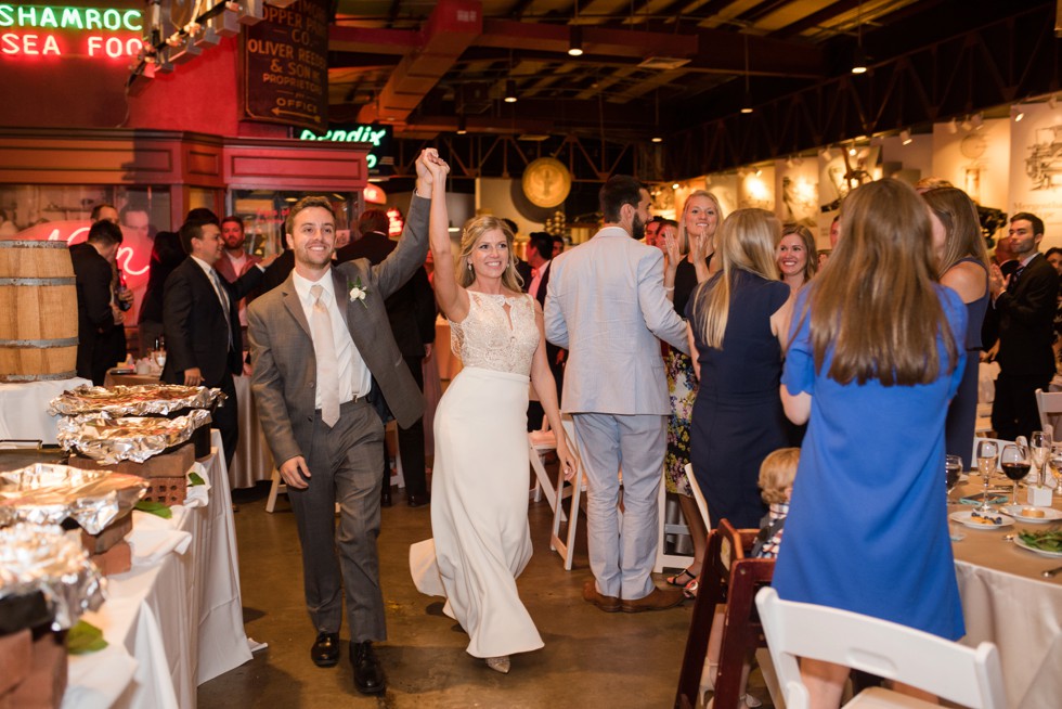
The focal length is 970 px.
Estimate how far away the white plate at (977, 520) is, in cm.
271.5
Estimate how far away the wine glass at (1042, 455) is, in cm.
295.3
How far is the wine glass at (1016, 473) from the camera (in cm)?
277.7
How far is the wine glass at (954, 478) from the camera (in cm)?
287.5
